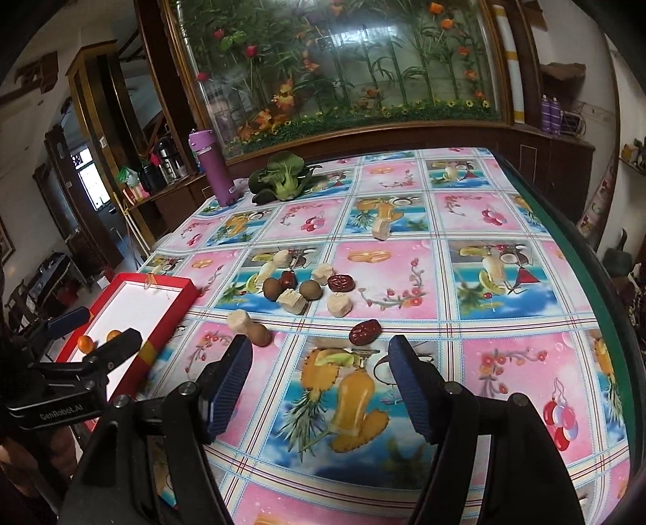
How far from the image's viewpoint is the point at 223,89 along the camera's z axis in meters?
1.115

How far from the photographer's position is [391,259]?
28.4cm

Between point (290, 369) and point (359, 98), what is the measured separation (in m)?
1.349

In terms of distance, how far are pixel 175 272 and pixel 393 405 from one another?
0.422m

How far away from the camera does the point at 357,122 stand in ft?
3.745

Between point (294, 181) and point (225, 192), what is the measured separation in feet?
0.706

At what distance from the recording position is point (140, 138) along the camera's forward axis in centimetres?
156.4

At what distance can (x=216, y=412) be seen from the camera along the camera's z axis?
6.7 cm

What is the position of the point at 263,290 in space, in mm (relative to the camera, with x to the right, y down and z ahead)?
(-64, 20, 279)

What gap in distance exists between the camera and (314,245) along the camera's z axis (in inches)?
13.70

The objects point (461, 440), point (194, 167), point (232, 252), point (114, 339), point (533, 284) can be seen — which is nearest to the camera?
point (461, 440)

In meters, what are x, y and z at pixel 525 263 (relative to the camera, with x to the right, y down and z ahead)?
(0.241, -0.012, 0.217)

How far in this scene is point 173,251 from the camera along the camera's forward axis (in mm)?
479

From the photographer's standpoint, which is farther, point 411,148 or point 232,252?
point 411,148

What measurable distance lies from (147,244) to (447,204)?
2.372 meters

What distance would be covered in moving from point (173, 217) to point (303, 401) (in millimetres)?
1823

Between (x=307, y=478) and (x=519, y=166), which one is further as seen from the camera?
(x=519, y=166)

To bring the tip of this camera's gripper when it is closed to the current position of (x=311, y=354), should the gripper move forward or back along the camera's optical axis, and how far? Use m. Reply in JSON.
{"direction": "forward", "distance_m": 0.086}

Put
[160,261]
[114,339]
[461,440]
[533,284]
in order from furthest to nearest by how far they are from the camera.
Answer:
[160,261] > [533,284] > [114,339] > [461,440]

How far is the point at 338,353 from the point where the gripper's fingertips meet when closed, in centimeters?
8.9

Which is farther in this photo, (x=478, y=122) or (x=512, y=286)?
(x=478, y=122)

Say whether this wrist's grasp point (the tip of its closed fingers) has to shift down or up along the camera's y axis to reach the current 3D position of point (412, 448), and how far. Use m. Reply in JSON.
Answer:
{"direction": "down", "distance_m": 0.082}

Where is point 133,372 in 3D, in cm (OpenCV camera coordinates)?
(-21.9, 11.7, 21.3)

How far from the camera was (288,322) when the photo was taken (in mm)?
253

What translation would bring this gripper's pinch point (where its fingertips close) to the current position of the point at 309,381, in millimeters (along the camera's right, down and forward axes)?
(-10, 54, 66)

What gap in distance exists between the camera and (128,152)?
1499 millimetres

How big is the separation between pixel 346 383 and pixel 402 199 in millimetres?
321
